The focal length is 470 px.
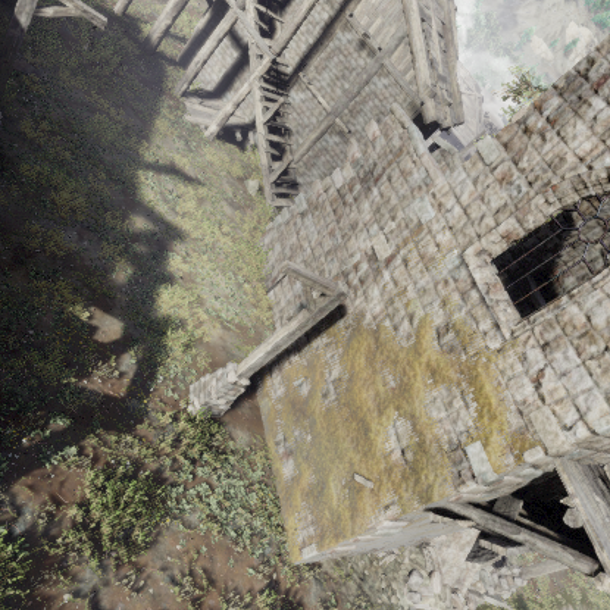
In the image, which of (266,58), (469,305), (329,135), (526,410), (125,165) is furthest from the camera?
(329,135)

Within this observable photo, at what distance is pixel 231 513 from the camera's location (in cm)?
1035

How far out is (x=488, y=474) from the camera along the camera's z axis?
7.67 meters

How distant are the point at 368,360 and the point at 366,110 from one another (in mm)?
13404

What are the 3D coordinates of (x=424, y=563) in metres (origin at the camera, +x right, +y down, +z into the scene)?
(3.40, 7.37, 12.70)

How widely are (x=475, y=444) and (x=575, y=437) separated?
1.65 metres

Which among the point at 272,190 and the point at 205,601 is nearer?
the point at 205,601

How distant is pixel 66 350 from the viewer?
10.9m

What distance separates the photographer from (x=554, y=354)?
24.5 feet

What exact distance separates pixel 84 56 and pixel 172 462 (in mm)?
15847

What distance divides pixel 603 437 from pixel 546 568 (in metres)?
8.10

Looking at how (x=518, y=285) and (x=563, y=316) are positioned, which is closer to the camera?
(x=563, y=316)

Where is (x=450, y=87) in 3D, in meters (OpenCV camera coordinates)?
(6.83, -10.04, 22.44)

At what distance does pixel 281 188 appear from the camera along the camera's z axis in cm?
2130

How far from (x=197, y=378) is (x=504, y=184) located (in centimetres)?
875

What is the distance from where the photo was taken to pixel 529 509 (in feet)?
33.2

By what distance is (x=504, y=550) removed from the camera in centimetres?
703

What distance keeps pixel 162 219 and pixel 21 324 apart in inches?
253

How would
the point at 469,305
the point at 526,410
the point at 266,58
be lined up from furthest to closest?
the point at 266,58 → the point at 469,305 → the point at 526,410

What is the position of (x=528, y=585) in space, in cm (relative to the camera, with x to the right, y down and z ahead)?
(760, 956, 1496)

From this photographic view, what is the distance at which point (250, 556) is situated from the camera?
32.8ft

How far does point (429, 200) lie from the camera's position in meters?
10.4

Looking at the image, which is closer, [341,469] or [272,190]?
[341,469]
